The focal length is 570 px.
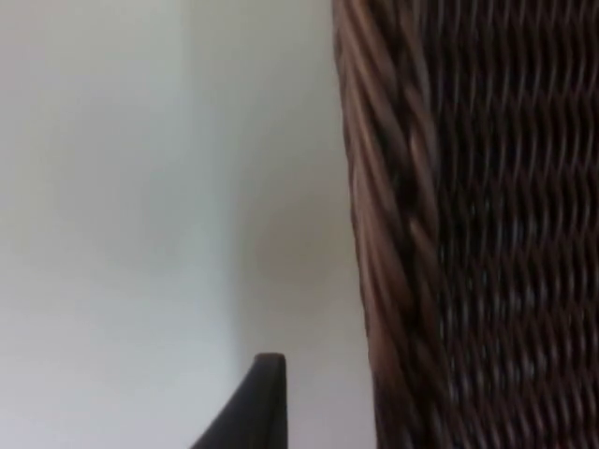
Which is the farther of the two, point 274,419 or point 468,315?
point 468,315

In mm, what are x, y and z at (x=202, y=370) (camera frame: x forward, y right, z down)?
(167, -29, 40)

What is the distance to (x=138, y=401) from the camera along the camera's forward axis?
0.533ft

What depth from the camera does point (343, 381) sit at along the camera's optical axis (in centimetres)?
18.3

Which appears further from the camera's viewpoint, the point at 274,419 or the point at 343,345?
the point at 343,345

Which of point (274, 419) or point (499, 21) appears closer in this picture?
point (274, 419)

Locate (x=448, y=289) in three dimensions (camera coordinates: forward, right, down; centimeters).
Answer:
(18.4, 4.7, 1.7)

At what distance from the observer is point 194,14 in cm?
15.7

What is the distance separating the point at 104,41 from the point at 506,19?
4.75 inches

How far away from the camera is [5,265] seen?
5.83 inches

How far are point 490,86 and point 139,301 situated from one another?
0.12 metres

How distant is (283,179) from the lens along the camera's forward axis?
0.17m

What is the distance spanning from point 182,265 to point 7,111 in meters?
0.06

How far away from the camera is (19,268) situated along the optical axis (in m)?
0.15

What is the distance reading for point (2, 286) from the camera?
14.8 cm

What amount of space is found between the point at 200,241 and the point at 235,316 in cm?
2.5

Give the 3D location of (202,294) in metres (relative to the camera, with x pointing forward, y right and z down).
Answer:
(0.165, -0.029, 0.017)

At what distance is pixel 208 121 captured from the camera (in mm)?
161

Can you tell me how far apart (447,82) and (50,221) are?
0.12m

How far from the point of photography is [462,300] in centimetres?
18.6

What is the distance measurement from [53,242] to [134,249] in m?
0.02
